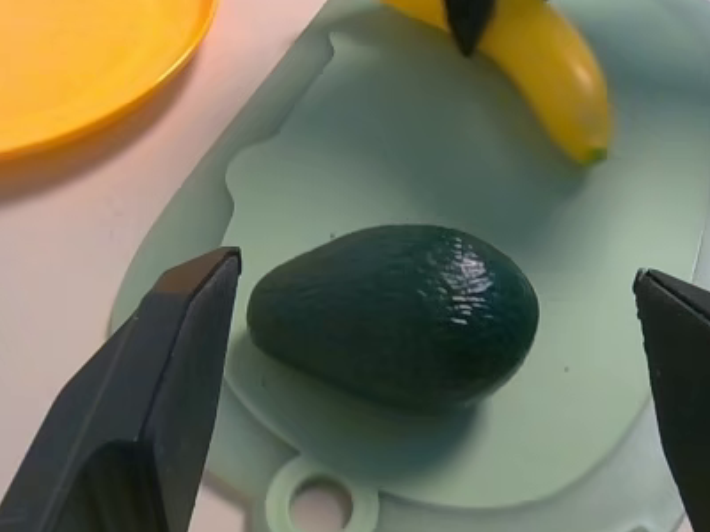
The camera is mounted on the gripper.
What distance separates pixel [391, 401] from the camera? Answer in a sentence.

The depth of pixel [391, 401] is 20.2 cm.

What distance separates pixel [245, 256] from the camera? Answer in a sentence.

The depth of pixel [245, 256] is 27.0 cm.

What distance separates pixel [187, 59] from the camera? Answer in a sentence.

The depth of pixel [187, 59] is 31.3 cm.

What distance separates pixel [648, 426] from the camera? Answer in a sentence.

The depth of pixel [648, 426] is 22.6 cm.

